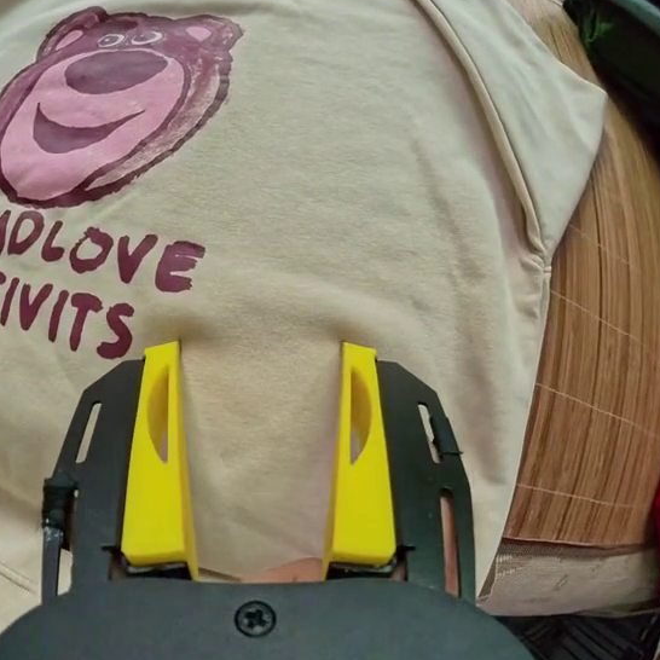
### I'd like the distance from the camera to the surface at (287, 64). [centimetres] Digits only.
17.9

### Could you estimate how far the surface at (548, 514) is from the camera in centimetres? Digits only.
17.4

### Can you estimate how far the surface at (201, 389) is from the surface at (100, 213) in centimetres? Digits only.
10.7

